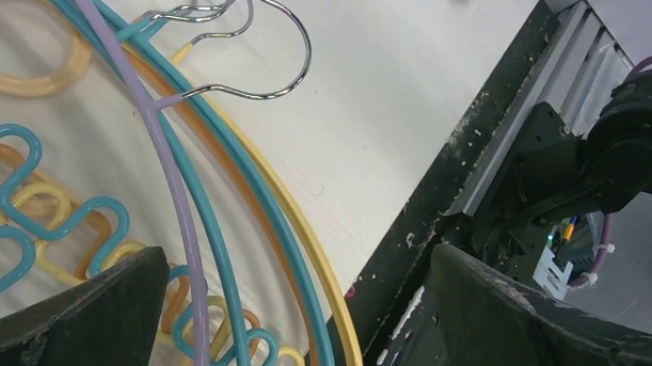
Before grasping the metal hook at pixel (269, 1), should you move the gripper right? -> no
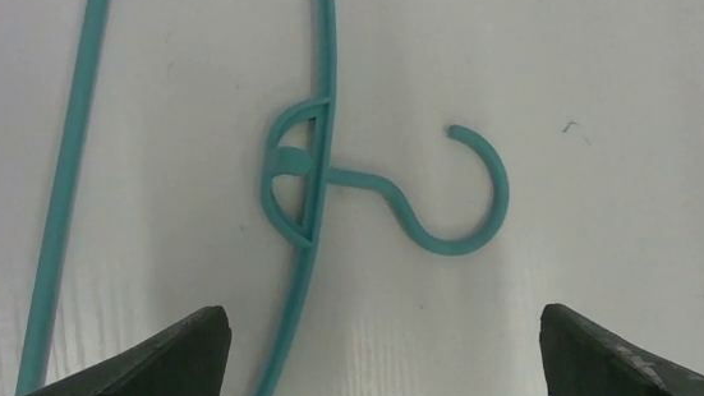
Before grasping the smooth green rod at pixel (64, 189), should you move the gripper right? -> no
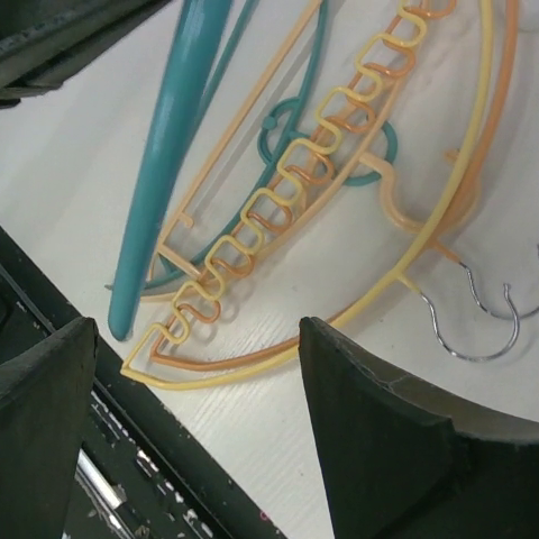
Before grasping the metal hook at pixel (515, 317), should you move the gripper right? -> yes
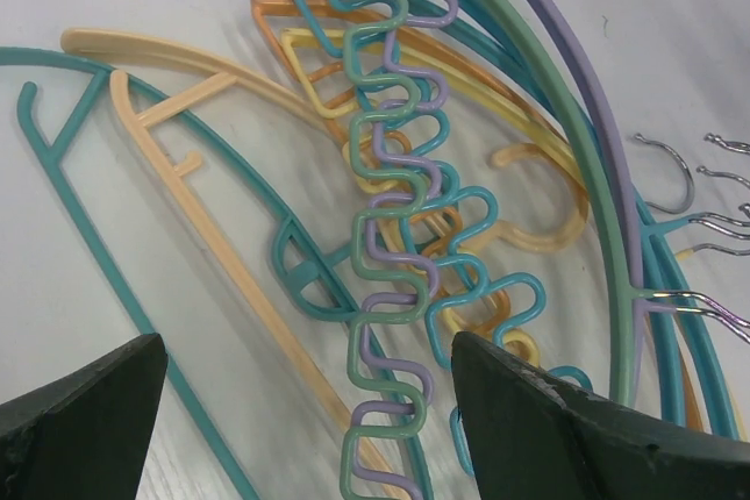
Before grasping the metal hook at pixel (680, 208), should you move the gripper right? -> yes
